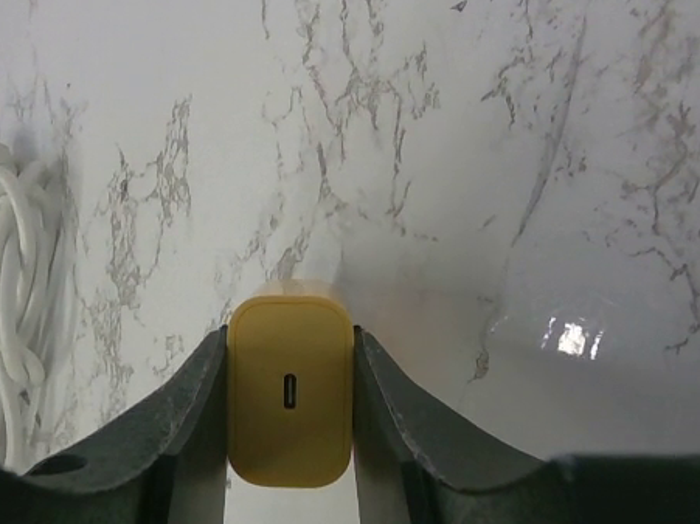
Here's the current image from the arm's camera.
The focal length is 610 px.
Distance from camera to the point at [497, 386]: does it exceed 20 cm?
No.

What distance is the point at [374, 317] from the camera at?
~17.3 cm.

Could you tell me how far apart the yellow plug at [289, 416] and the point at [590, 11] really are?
~11.3 cm.

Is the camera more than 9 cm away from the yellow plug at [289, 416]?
Yes.

